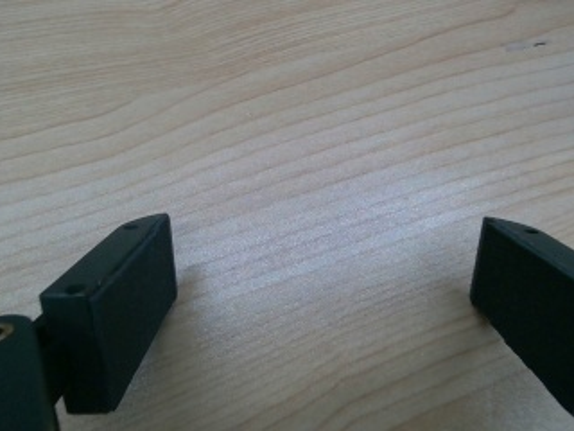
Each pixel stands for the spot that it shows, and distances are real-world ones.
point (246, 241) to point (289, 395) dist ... 4.3 cm
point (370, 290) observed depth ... 10.8 cm
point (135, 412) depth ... 9.4 cm
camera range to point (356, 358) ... 10.0 cm
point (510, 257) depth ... 7.9 cm
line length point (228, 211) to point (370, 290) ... 4.8 cm
